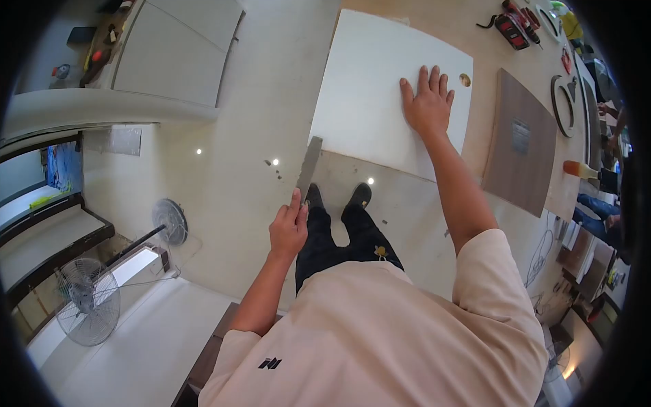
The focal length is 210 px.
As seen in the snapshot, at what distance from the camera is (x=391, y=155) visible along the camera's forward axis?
1.356 ft

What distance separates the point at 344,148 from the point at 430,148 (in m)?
0.17

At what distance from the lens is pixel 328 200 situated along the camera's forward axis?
4.049 feet

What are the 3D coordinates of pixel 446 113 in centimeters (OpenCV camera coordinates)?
(25.4, -18.6, 35.7)

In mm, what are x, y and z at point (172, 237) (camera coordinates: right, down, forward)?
(-1212, 270, 1332)

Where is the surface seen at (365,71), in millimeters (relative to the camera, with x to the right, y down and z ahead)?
(86, -273, 369)

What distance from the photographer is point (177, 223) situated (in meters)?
1.30

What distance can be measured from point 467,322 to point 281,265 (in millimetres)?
355

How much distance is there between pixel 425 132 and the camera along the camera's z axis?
0.36 m

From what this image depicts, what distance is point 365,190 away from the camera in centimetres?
120.0

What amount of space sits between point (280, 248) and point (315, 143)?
0.734ft

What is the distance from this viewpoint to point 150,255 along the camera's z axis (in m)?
1.27

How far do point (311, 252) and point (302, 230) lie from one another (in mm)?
247

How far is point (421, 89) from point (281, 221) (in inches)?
15.87

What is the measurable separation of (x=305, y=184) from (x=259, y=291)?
238 millimetres

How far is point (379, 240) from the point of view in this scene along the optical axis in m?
0.77

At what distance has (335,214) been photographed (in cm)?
123.7

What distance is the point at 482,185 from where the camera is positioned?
0.43 metres
